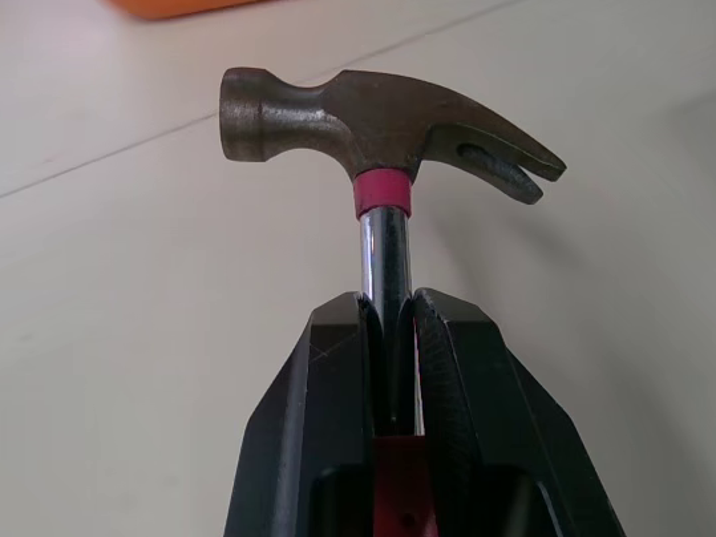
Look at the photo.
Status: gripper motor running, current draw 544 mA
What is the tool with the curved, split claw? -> A claw hammer
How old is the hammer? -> Can't tell from the photo
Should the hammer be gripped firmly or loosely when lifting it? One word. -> Firmly
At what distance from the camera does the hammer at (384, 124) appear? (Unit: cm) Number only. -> 11.0
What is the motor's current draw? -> 544 mA
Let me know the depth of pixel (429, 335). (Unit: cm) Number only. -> 8.3
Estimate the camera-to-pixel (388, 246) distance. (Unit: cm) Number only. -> 10.2
